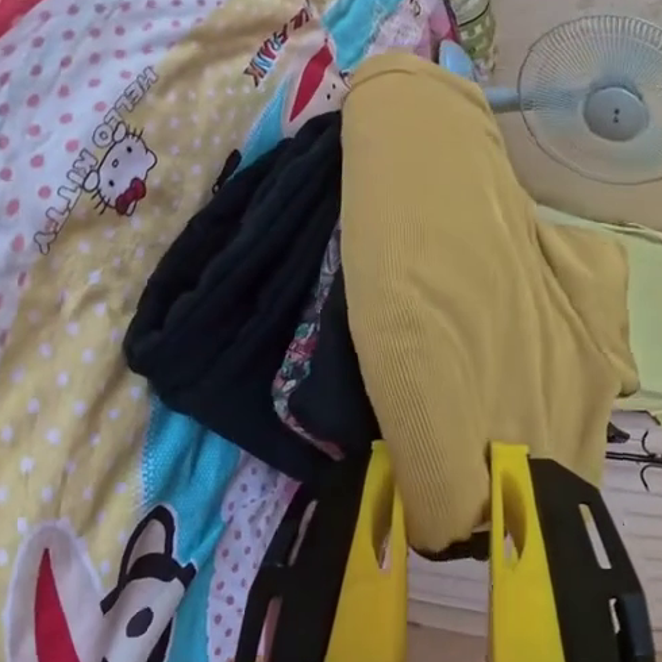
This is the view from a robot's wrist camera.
Operator: Camera distance of the point at (156, 220) in cm? Answer in a sentence.
Robot: Measured from the camera, the point at (156, 220) is 25.2 centimetres away.
Operator: The point at (199, 385) — depth in cm? Answer in a sentence.
Robot: The estimated depth of the point at (199, 385) from the camera is 22.9 centimetres.
Operator: Give the depth of the point at (650, 553) relative to the camera. Use cm. Answer in a sentence.
Robot: The point at (650, 553) has a depth from the camera of 119.0 centimetres.
Operator: I'd like the distance from the camera to the point at (211, 337). Use cm. Answer in a sentence.
Robot: Seen from the camera, the point at (211, 337) lies at a depth of 22.3 centimetres.
Operator: From where this photo was taken, how far away is the point at (241, 423) in cm? Answer in a sentence.
Robot: The point at (241, 423) is at a depth of 25.4 centimetres.
Operator: the point at (330, 212) or the point at (122, 416) nearer to camera
Answer in a sentence.
Robot: Between the point at (330, 212) and the point at (122, 416), the lens is nearest to the point at (122, 416).
